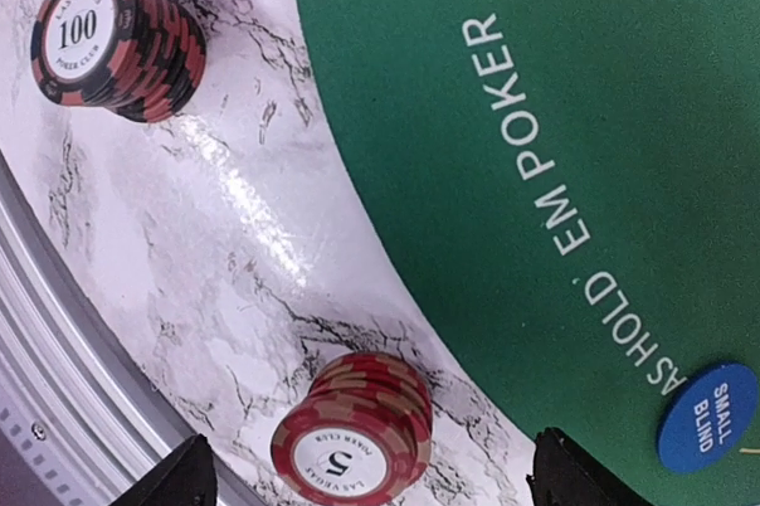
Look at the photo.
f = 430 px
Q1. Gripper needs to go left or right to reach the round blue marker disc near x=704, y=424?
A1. right

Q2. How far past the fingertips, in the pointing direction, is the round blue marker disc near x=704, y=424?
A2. 0.014 m

